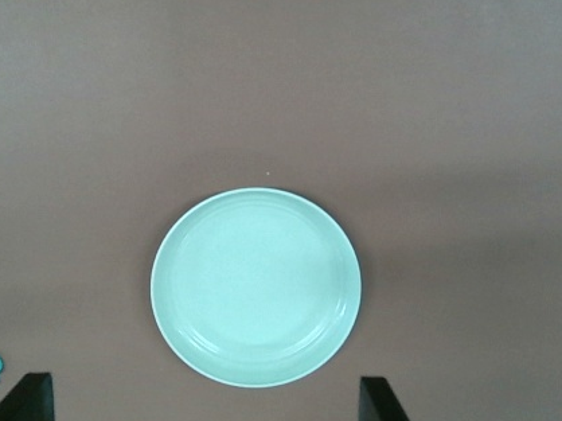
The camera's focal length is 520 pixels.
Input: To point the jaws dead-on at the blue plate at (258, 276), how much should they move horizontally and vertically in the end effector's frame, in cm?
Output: right: 2.7 centimeters, then down: 5.6 centimeters
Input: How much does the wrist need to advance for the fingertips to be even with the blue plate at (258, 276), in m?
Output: ~0.340 meters
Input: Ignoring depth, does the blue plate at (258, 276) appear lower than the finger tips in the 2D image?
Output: no
